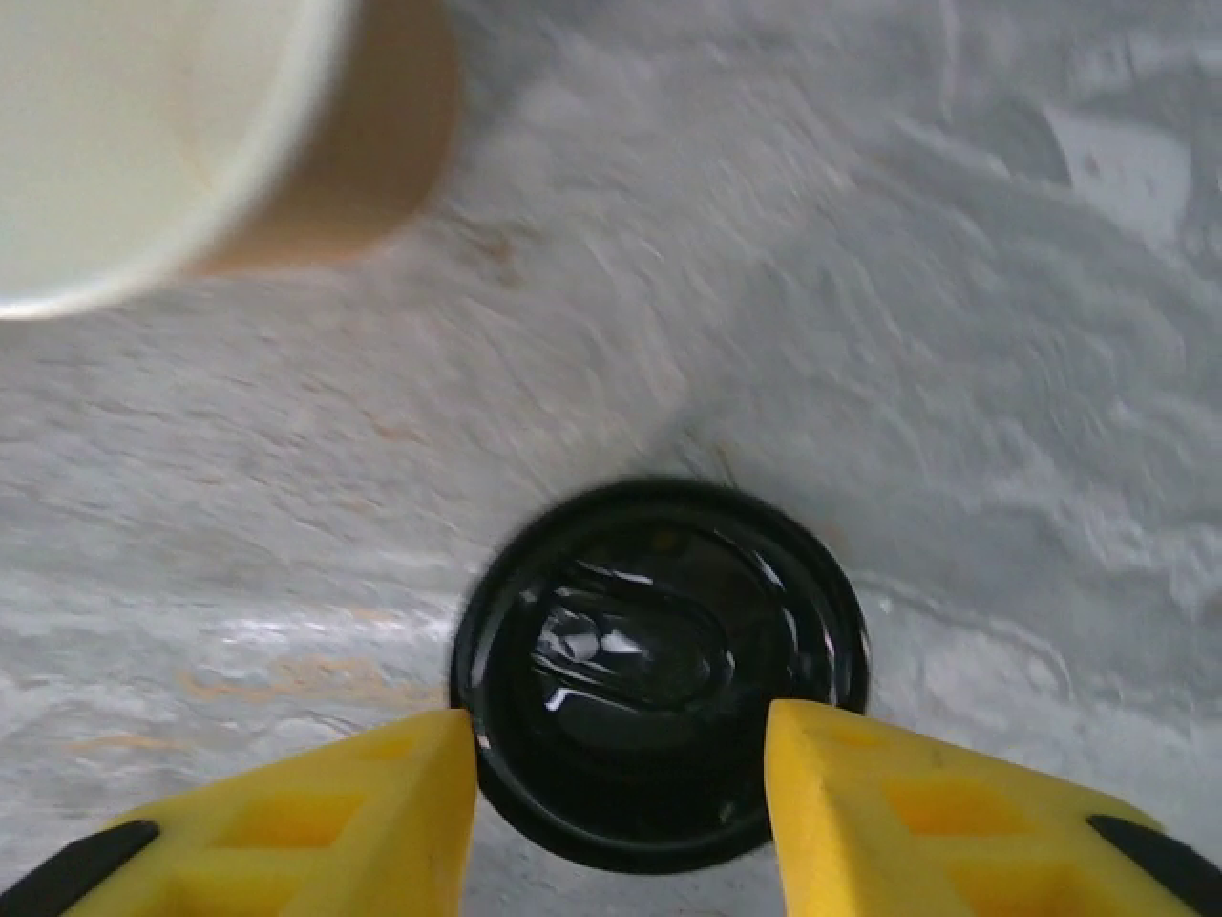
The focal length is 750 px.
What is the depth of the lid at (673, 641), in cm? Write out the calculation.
Physical span ≈ 8.9 cm
Endpoints: (531, 837), (771, 508)
Span in pixels = √((771 − 531)² + (837 − 508)²) = 407 px
Distance = focal length × physical span / span in pixels = 750 × 8.9 / 407 = 16.4 cm
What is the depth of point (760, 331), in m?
0.167
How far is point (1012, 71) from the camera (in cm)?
15.3
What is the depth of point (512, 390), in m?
0.173
